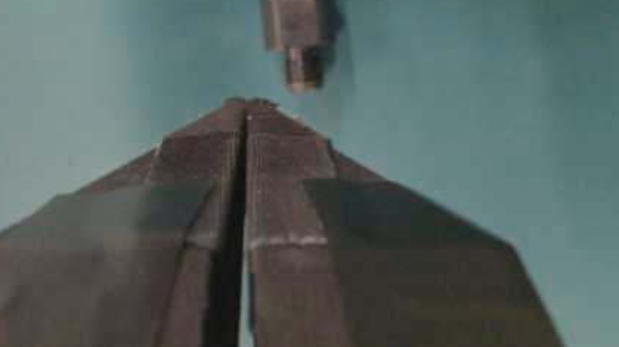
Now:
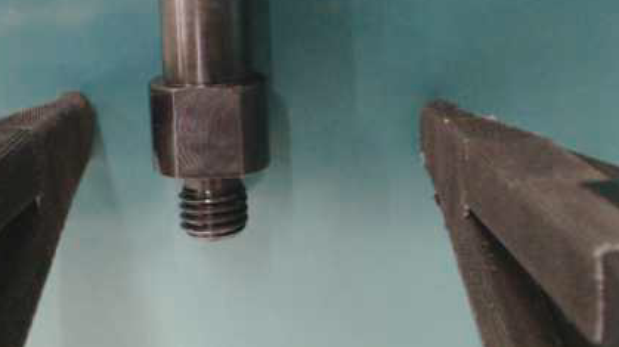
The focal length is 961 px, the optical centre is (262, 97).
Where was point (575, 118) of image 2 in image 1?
[533, 9]
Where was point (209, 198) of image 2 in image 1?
[299, 61]
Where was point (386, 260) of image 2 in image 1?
[420, 117]
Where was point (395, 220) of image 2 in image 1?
[423, 89]
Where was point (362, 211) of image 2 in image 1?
[401, 84]
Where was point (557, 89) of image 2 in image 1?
out of view
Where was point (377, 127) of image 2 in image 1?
[405, 26]
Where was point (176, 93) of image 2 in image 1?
out of view
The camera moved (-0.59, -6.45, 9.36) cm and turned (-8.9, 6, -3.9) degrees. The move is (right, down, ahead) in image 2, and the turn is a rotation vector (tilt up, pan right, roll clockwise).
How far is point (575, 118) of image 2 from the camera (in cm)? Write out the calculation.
Match in image 1: (533, 9)
Lens distortion: small
With the camera's turn undone = (533, 9) rotated by (8.9, -6, 3.9) degrees = (443, -125)
Shift in y = -125 - 118 = -243 px
Pixels from centre = -125 - 97 = -222 px
Depth = (focal length * move down - pixels from centre * move ahead) / shift = (961 * (-6.45) - (-222) * 9.36) / (-243) = (-6198.45 - (-2077.92)) / (-243) = -4120.53 / (-243) = 17.0 cm
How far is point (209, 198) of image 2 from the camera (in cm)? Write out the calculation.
Match in image 1: (299, 61)
Lens distortion: small
With the camera's turn undone = (299, 61) rotated by (8.9, -6, 3.9) degrees = (205, -92)
Shift in y = -92 - 198 = -290 px
Pixels from centre = -92 - 97 = -189 px
Depth = (focal length * move down - pixels from centre * move ahead) / shift = (961 * (-6.45) - (-189) * 9.36) / (-290) = (-6198.45 - (-1769.04)) / (-290) = -4429.41 / (-290) = 15.3 cm
